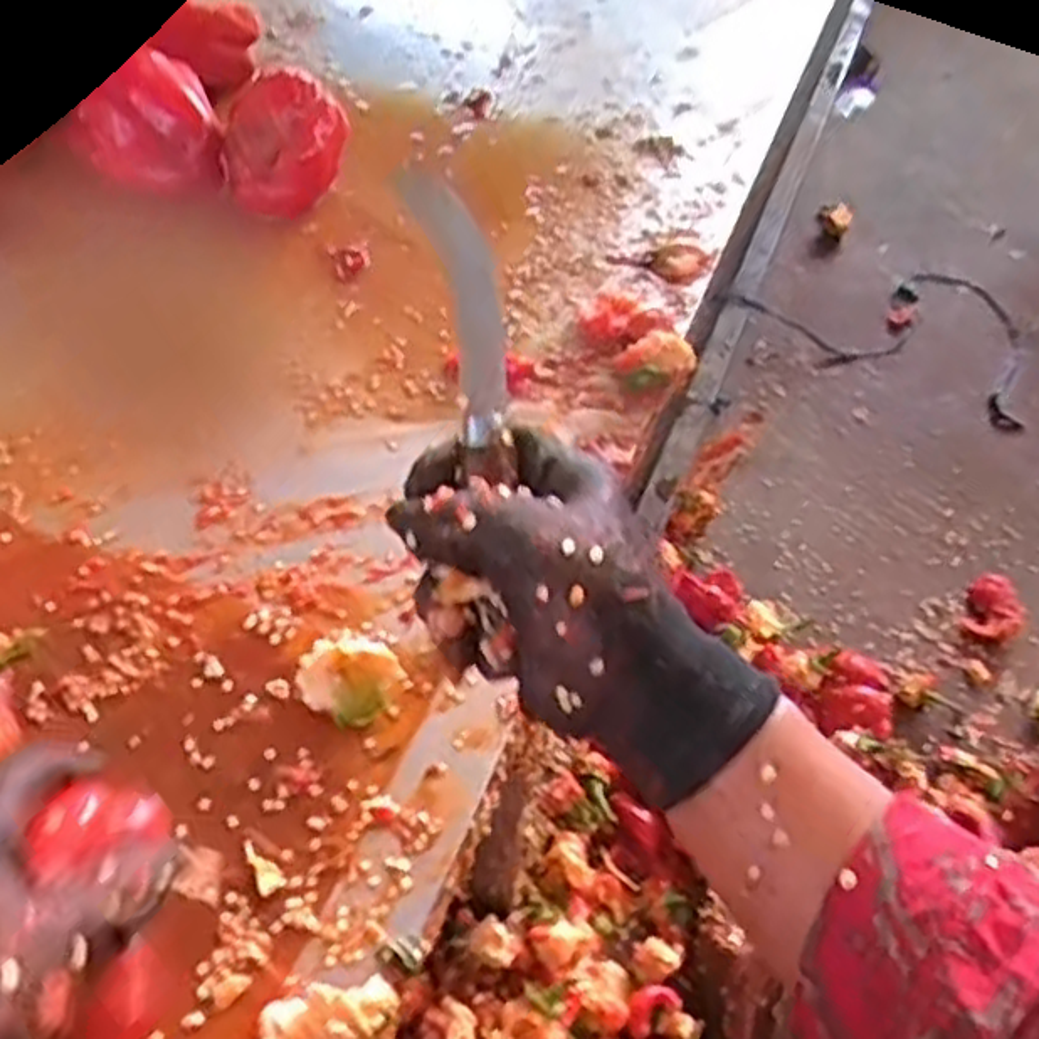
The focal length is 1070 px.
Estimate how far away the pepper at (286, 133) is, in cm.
69.6
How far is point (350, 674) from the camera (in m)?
0.479
